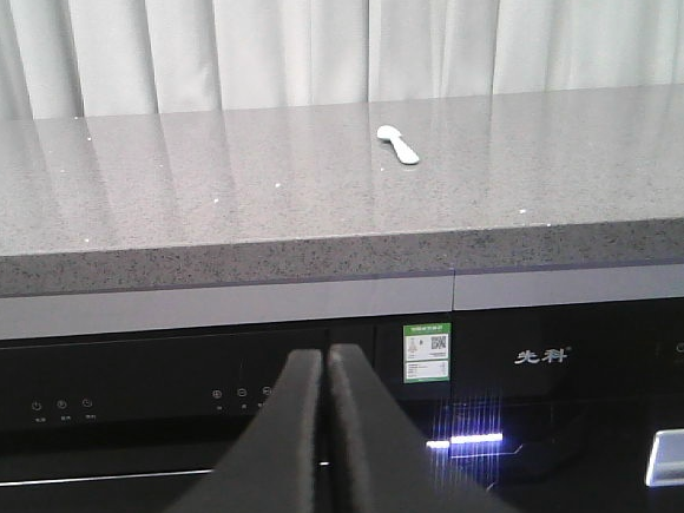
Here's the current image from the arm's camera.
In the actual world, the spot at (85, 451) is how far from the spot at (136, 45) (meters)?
It's about 0.73 m.
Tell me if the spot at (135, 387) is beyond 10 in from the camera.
yes
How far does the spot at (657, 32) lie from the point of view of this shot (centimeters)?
Estimated at 108 cm.
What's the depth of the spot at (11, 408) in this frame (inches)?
22 in, roughly.
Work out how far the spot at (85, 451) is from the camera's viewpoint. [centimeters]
About 60 cm from the camera.
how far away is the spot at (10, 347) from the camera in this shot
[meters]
I'd estimate 0.54 m.
